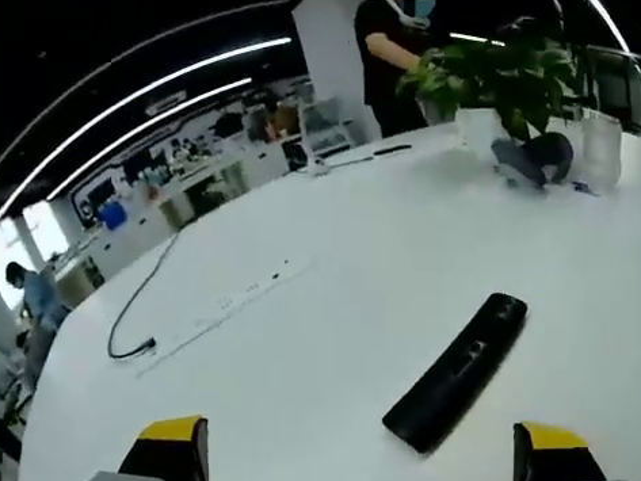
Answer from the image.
Q1. how far away is the remote control seen at x=458, y=369 from the camera in this shot
Report lengths in millimetres. Digits only.
A1. 168

Q2. Give me the depth of the white tabletop seen at x=323, y=339. Report lengths in millimetres. Digits only.
A2. 256

Q3. How far is the potted plant seen at x=502, y=79 from me, looking through this camera in millimetres? Digits only.
A3. 371

Q4. Estimate depth: pixel x=225, y=117. Report lengths in millimetres. Digits only.
A4. 3755

Q5. please estimate depth for pixel x=500, y=480
Report lengths in millimetres. Digits only.
A5. 97

